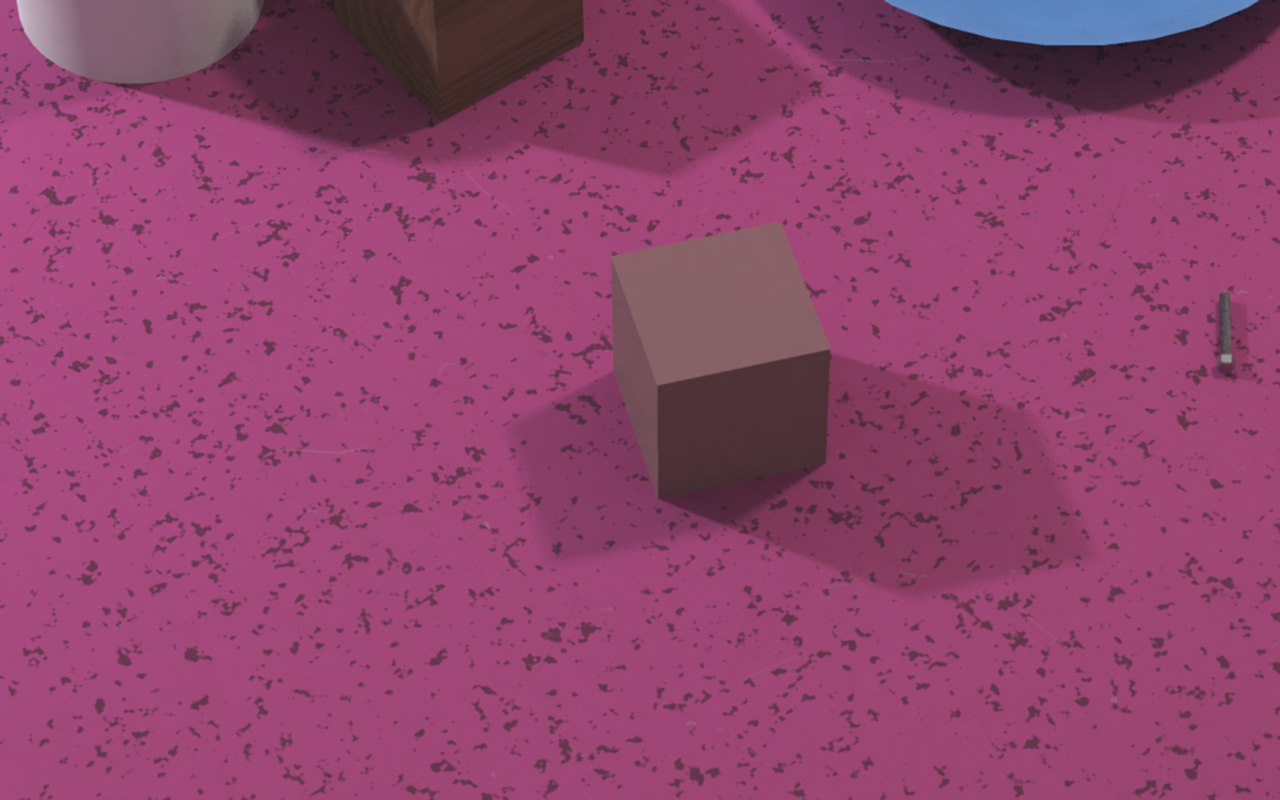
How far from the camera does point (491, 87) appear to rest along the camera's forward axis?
4.110ft

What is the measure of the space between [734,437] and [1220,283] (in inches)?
6.13

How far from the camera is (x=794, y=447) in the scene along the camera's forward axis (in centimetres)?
115.6

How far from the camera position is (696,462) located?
1.15 metres

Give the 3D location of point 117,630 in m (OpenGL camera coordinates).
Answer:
(-0.137, -0.060, -1.130)

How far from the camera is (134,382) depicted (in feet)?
3.89

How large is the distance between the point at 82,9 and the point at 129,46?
0.72 inches

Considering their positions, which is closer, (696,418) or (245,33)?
(696,418)

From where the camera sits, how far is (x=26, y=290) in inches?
47.52

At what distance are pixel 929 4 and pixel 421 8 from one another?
149 mm

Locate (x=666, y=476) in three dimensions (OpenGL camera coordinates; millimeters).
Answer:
(7, -20, -1150)

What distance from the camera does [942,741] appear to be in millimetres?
1105

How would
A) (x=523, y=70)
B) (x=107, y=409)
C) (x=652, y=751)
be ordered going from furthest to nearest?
(x=523, y=70) > (x=107, y=409) > (x=652, y=751)

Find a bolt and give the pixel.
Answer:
[1225,356]

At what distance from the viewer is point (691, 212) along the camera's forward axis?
48.21 inches

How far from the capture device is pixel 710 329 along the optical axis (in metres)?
1.13

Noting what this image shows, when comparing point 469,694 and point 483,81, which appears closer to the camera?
point 469,694

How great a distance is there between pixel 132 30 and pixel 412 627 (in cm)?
21.9
